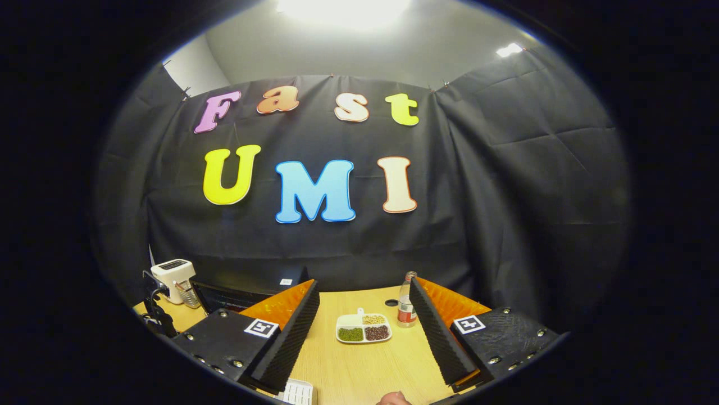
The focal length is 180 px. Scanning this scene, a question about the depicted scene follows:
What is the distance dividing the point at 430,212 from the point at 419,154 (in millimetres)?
331

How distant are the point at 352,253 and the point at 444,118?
998 millimetres

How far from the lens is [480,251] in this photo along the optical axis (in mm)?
668

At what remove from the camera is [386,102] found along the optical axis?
0.858 meters

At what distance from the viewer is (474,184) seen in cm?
72.7

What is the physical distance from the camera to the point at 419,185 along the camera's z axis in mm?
818

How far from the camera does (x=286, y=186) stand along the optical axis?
71.5 cm

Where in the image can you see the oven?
[247,288]

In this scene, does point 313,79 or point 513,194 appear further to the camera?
point 313,79

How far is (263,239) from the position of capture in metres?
0.681

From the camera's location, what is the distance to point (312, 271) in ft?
2.298

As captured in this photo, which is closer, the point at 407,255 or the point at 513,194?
the point at 513,194

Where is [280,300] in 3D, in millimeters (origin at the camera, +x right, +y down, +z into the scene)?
(-58, 76, 103)

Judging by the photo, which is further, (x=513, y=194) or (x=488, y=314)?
(x=513, y=194)

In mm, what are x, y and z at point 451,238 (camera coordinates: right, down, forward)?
(446, 180, 805)

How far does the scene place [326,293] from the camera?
651 millimetres

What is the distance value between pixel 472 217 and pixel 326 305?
753 mm

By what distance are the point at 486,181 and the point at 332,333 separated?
0.887 meters
